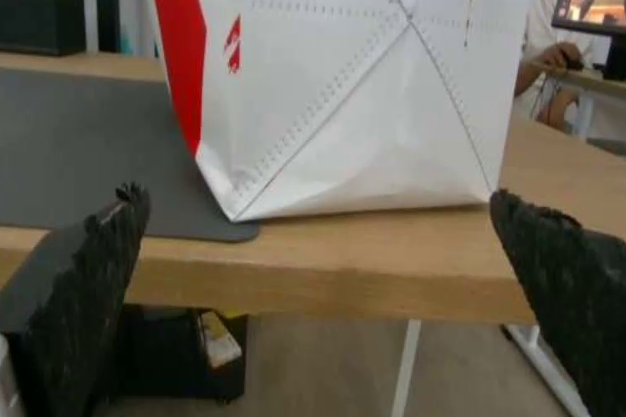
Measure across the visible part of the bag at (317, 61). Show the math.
True size ≈ 22.3 cm
Edges: (164, 61), (518, 61)
Size in pixels = 518 - 164 = 354 px
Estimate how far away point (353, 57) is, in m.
0.224
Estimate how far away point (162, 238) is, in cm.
21.6
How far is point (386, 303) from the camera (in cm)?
20.5
